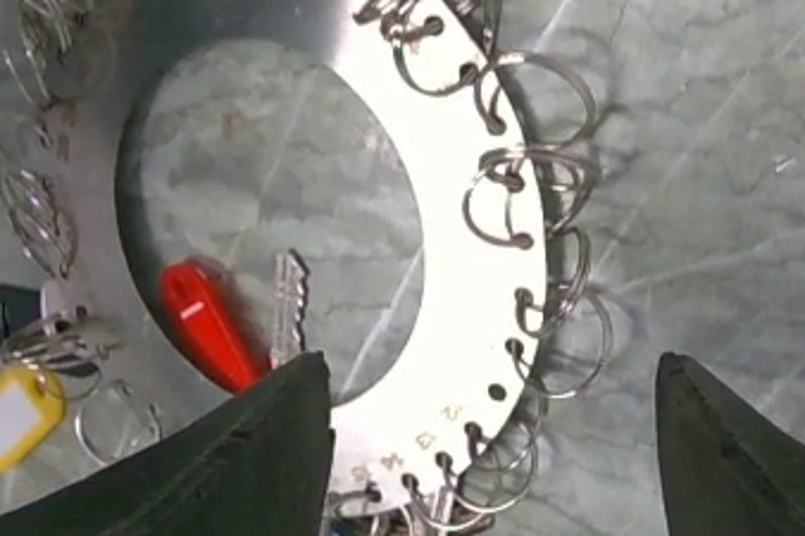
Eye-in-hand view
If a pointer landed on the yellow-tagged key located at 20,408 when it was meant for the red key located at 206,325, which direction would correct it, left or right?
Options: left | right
right

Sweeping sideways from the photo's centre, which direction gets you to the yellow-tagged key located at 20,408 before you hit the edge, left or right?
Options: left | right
left

